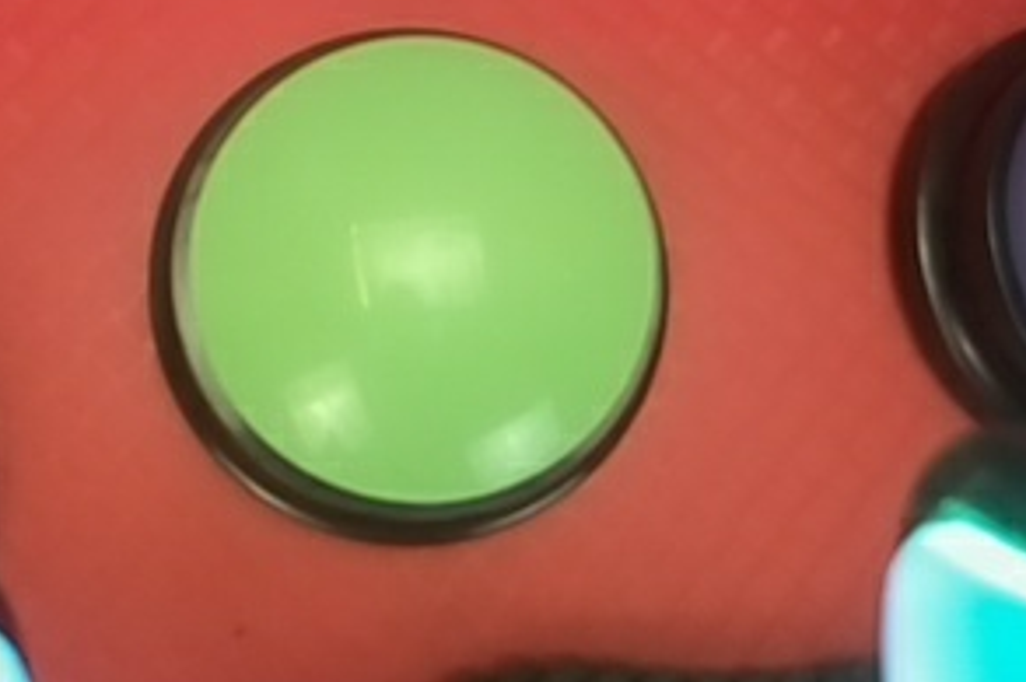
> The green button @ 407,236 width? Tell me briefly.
Best guess: 0.075m.
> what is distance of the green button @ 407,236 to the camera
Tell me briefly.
About 0.172m.
